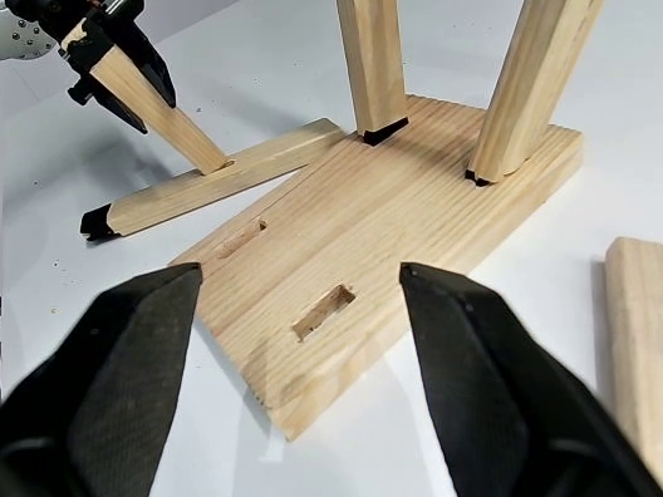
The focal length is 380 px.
1. i need the depth for the surface at x=141, y=249
Give it in inches.
Around 12.1 in.
2. Find the distance between the surface at x=195, y=427 and the camera. Give it in inches.
It's about 7.5 in away.
3. Find the depth of the short crossbar located at x=158, y=116. Give it in inches.
It's 10.9 in away.
4. In three-dimensional space, how far apart are the surface at x=281, y=414 and the short crossbar located at x=158, y=116? Give it in inches.
~9.0 in
5. What distance is the surface at x=288, y=82 from the camera at? Give it in inches.
Its depth is about 17.7 in.
6. The surface at x=519, y=111 is further than the surface at x=281, y=414 by how much? Give it in inches.
That's about 1.1 in.
